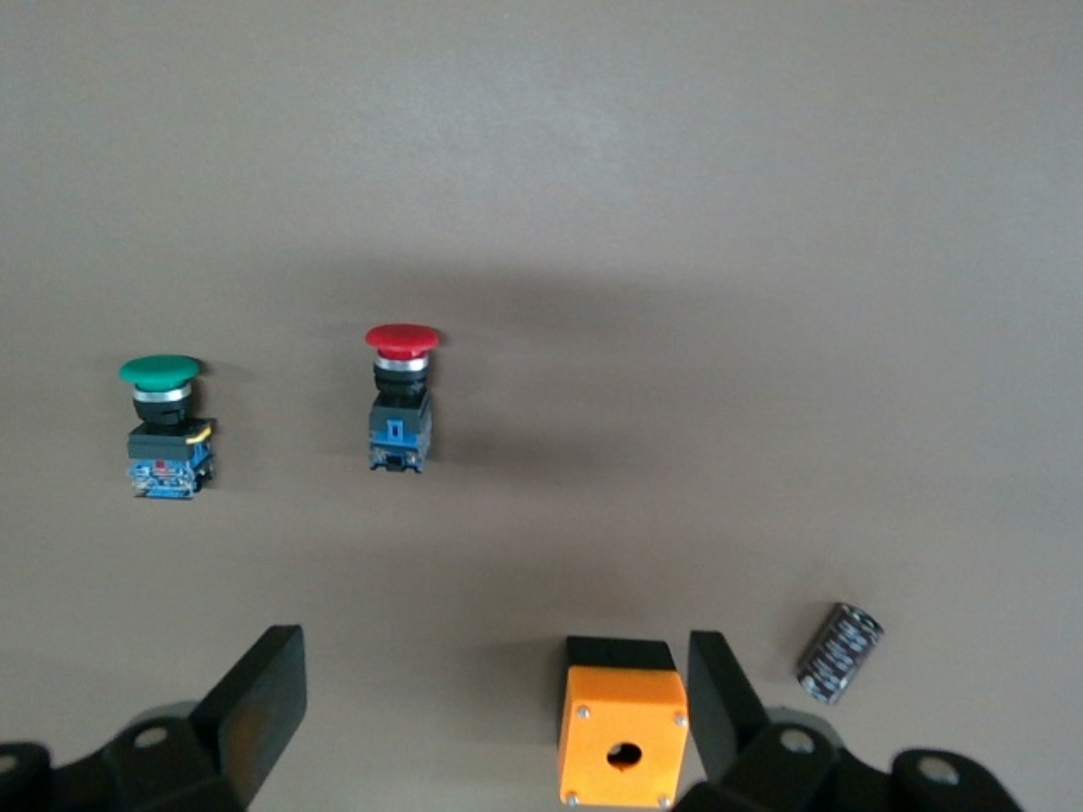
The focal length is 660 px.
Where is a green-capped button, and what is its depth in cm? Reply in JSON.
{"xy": [156, 373], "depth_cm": 35.0}
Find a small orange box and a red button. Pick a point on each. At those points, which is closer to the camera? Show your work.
Small orange box: pixel (626, 714), depth ≈ 38.8 cm
Red button: pixel (400, 342), depth ≈ 34.3 cm
Comparison: 34.3 < 38.8
Closer to the camera: red button
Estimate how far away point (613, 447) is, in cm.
40.3
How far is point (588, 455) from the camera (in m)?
0.405
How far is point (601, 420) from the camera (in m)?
0.398
